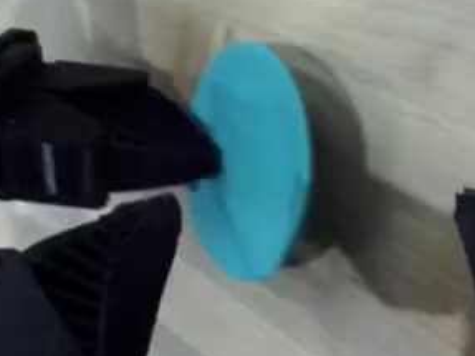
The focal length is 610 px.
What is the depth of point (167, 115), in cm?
32.0
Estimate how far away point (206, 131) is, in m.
0.32
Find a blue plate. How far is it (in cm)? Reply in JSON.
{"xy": [254, 156], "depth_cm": 28.9}
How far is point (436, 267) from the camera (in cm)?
26.5
